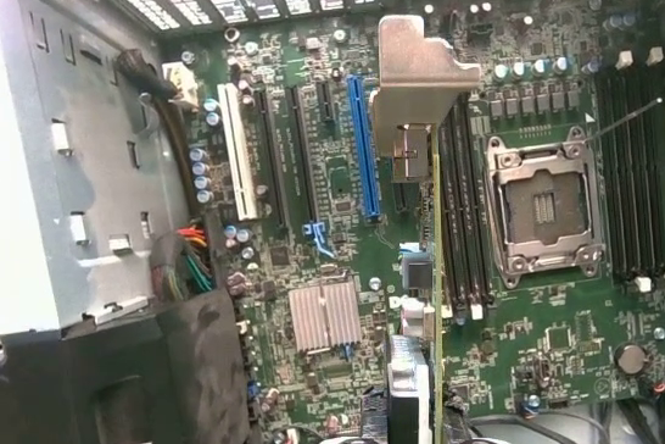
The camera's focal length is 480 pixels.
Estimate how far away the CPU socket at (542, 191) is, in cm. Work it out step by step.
Actual size ≈ 8.3 cm
Endpoints: (537, 146), (551, 269)
Apparent size = √((551 - 537)² + (269 - 146)²) = 124 px
Depth = focal length · actual size / apparent size = 480 · 8.3 / 124 = 32.1 cm
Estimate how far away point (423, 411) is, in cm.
12.4
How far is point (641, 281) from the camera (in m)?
0.32
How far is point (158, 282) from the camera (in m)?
0.26
